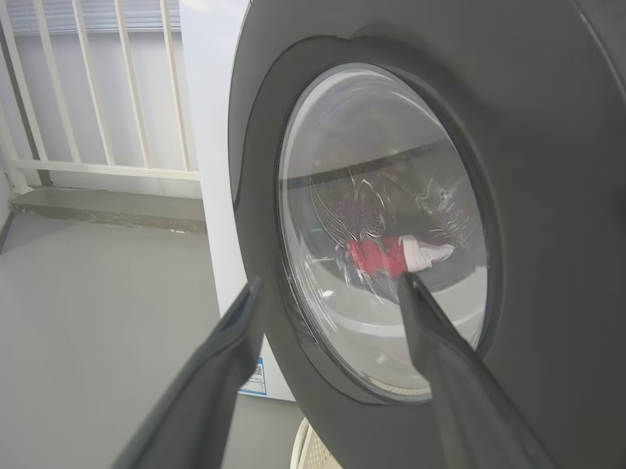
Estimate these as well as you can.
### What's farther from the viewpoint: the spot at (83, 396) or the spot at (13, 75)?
The spot at (13, 75), by depth.

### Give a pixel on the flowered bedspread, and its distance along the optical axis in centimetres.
The camera can't see the flowered bedspread from here.

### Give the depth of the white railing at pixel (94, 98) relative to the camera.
The depth is 140 cm.

